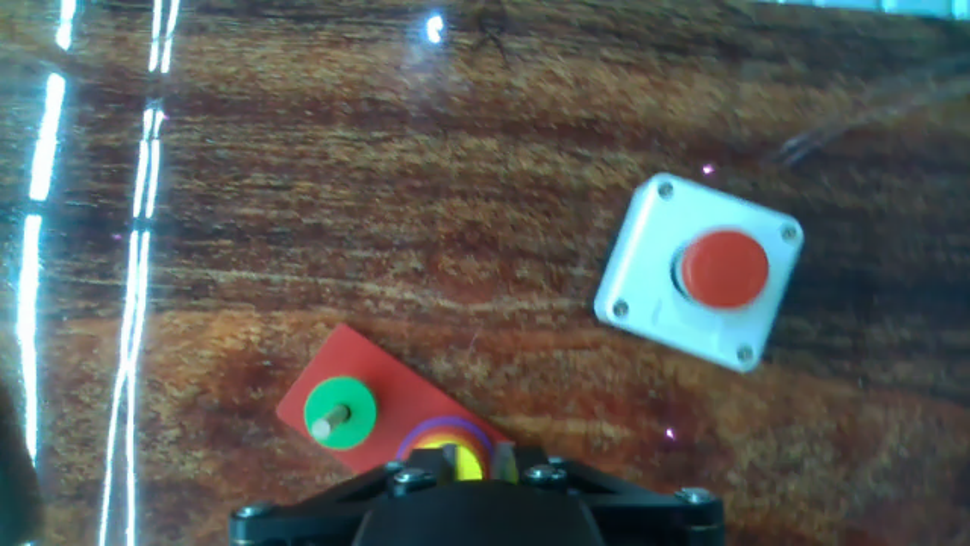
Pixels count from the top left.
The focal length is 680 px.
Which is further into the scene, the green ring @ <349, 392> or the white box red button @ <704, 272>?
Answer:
The green ring.
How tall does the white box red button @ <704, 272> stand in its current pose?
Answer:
0.095m.
